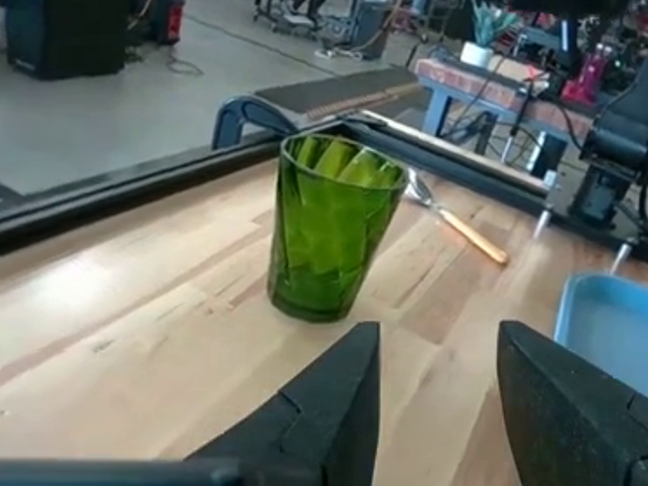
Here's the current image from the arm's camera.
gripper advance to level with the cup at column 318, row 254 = 26 centimeters
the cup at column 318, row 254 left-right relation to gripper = left
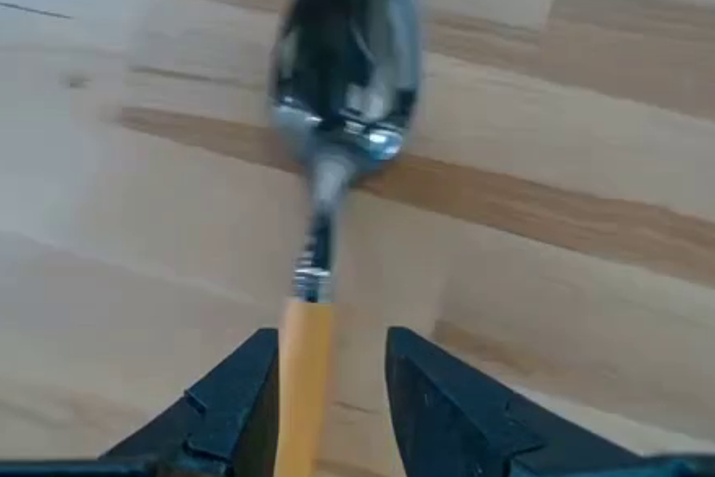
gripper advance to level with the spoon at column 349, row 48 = 5 centimeters
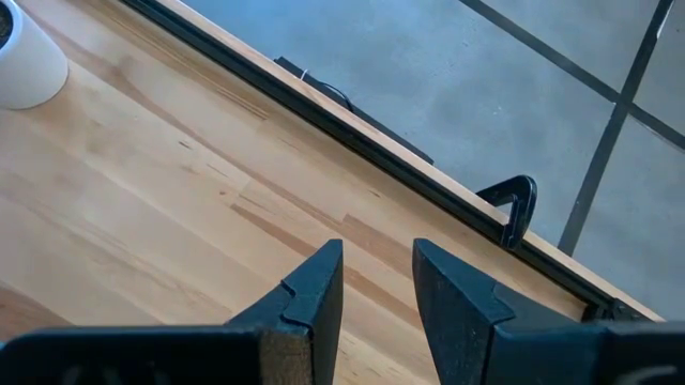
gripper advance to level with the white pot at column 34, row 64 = 28 centimeters
